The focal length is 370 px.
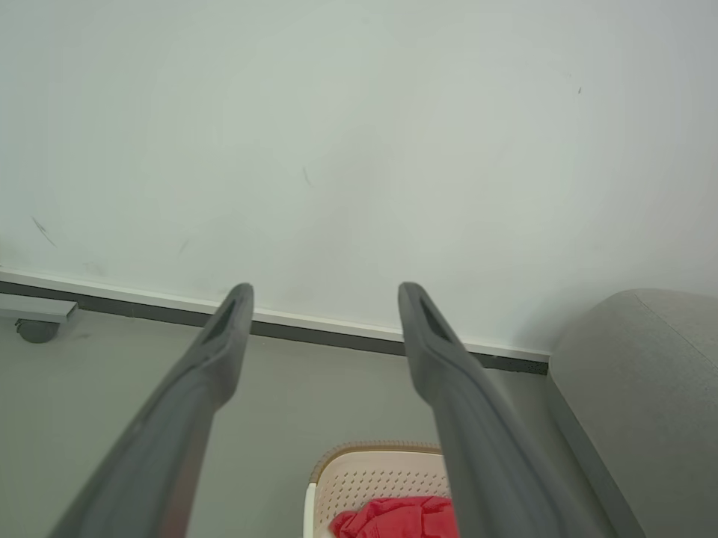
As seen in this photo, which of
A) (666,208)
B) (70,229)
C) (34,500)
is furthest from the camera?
(666,208)

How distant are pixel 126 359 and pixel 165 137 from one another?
1.268ft

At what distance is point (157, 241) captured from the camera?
0.615 metres

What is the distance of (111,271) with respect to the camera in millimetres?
630

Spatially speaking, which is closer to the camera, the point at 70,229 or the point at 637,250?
the point at 70,229

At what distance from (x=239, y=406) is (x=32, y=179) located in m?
0.508

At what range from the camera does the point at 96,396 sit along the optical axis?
0.532 meters

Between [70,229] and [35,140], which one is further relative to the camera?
[70,229]

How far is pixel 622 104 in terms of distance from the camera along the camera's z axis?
60.1 cm

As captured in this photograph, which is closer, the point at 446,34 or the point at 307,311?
the point at 446,34

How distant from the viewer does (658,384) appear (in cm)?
54.1

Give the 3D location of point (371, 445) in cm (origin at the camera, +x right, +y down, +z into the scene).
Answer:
(1.4, 21.6, 45.5)

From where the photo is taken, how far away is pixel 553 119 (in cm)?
60.0

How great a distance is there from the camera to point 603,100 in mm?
595

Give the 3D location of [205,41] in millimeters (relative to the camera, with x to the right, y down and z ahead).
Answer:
(-213, -318, 475)

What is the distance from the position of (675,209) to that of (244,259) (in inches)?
31.48

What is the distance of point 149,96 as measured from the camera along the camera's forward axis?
0.498m

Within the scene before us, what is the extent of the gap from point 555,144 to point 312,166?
398mm

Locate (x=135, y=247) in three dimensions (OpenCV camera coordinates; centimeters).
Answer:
(-39.9, -3.7, 61.3)

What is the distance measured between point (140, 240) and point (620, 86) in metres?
0.824

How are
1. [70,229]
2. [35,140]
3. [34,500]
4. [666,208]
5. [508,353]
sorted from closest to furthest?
[34,500] → [35,140] → [70,229] → [666,208] → [508,353]

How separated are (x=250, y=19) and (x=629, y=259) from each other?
80.1cm

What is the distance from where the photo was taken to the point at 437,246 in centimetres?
69.3
